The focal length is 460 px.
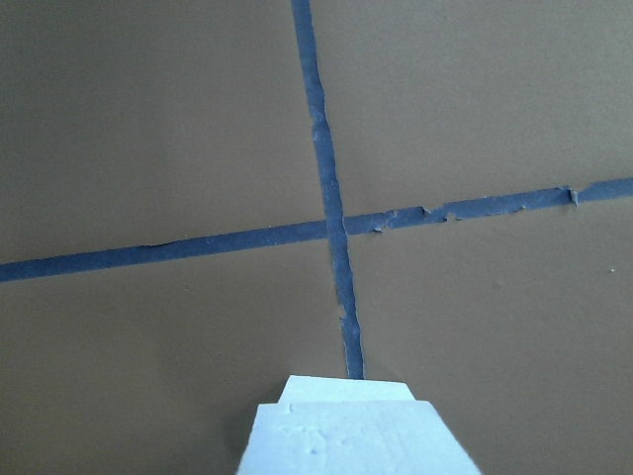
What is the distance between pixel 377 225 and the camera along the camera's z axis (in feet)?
0.798

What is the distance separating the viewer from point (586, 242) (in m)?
0.241

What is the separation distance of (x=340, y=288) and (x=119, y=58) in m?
0.175

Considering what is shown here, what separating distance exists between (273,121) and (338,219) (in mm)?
64

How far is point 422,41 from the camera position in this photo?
252mm

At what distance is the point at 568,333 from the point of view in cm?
23.7

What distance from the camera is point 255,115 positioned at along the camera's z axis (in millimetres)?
249

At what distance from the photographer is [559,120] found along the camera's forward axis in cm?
24.6

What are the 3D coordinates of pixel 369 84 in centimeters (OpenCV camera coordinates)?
(2.8, -8.4, 25.0)

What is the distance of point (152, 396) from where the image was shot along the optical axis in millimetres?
238

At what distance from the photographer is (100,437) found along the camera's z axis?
23.6 cm

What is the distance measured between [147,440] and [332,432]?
144 mm

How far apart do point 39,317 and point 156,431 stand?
0.284 feet

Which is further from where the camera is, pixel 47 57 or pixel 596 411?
pixel 47 57

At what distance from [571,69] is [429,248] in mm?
125

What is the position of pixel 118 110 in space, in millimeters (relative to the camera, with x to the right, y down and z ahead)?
(-108, -71, 251)

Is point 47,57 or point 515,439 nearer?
point 515,439

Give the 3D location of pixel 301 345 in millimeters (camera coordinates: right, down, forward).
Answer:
(-8, 55, 238)

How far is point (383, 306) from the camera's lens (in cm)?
23.9

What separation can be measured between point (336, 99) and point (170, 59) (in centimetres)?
9.4
